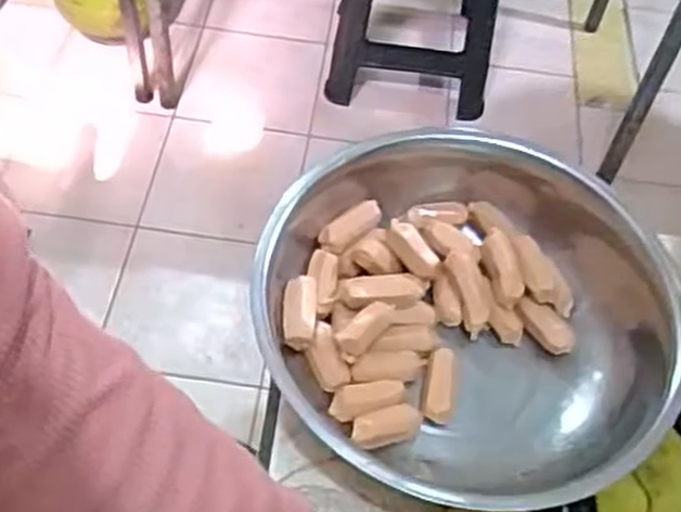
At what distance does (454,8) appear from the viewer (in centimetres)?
212.9

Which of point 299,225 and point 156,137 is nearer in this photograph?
point 299,225

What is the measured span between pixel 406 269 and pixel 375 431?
122 millimetres

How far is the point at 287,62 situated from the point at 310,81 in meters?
0.085

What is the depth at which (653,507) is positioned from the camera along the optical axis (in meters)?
0.488

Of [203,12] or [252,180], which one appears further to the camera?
[203,12]

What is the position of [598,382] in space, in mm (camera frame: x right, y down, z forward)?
(169, 83, 531)

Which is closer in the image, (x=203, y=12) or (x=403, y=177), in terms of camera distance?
(x=403, y=177)

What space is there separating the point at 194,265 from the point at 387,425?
1146 mm

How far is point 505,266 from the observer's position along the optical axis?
0.555 meters

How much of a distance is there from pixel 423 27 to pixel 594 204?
1543 millimetres

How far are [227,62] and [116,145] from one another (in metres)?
0.363

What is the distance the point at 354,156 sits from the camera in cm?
56.5

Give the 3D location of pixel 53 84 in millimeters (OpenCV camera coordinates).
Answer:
(-681, -408, 1908)

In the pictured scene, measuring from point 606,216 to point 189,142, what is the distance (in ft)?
4.581

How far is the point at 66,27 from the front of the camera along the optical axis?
6.411 ft

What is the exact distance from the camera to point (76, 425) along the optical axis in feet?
0.955

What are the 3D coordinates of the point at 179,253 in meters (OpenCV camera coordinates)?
(-0.320, -0.006, 1.605)

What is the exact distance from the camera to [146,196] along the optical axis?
68.75 inches

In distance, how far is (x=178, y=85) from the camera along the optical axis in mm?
1859

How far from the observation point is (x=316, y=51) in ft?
6.418

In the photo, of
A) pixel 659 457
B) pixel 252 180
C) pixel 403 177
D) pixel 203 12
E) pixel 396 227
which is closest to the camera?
pixel 659 457

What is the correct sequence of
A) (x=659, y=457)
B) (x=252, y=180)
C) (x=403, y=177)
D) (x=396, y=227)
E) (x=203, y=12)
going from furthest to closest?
(x=203, y=12) → (x=252, y=180) → (x=403, y=177) → (x=396, y=227) → (x=659, y=457)
